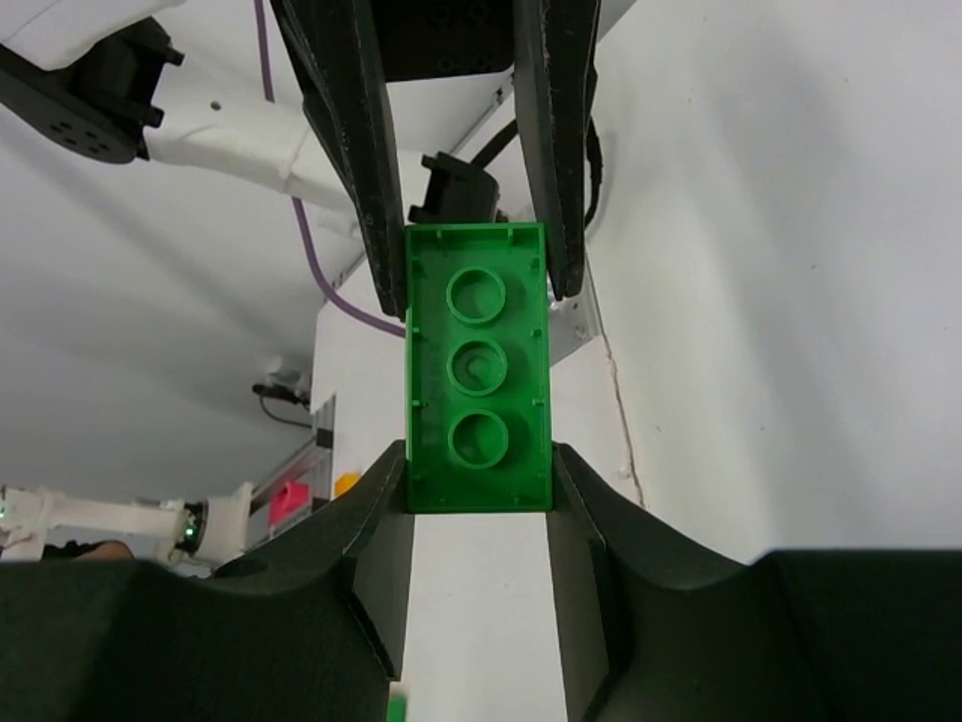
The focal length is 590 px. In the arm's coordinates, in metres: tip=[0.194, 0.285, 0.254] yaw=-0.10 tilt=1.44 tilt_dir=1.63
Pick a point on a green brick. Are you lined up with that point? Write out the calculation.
Green brick: pixel (478, 369)
Spot straight below the gripper: (884, 571)
Gap right in the picture ≈ 0.020 m, after correcting for the viewing angle (in raw pixels, the point is left of the landing spot)
Gap up in the picture ≈ 0.010 m
Picture right, in the arm's axes = (cos(yaw), sin(yaw)) = (cos(-0.10), sin(-0.10)) = (0.995, -0.100)
Picture up, in the arm's axes = (-sin(yaw), cos(yaw)) = (0.100, 0.995)
Move = gap right × picture right + gap up × picture up = 0.020 × (0.995, -0.100) + 0.010 × (0.100, 0.995) = (0.021, 0.008) m
New position = tip + move = (0.194, 0.285) + (0.021, 0.008) = (0.215, 0.293) m
Length of the move = √(0.021² + 0.008²) = 0.022 m
Lined up (within 0.02 m)? 0.022 ≥ 0.02, so no
